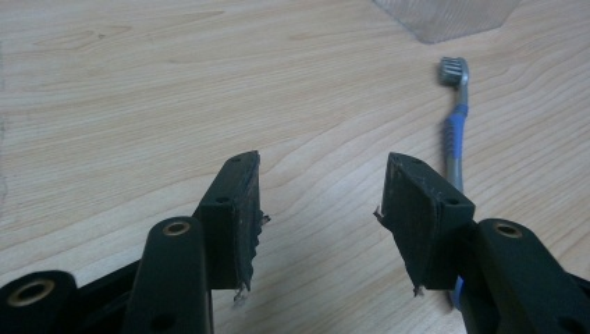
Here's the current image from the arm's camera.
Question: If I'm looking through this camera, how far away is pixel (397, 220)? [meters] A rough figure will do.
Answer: 0.09

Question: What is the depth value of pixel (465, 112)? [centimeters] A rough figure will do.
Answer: 19

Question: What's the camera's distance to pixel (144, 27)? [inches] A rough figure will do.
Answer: 9

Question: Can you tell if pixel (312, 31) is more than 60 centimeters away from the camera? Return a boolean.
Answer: false

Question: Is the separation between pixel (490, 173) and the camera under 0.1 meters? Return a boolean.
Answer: false

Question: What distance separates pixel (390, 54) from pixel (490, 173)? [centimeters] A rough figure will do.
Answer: 12

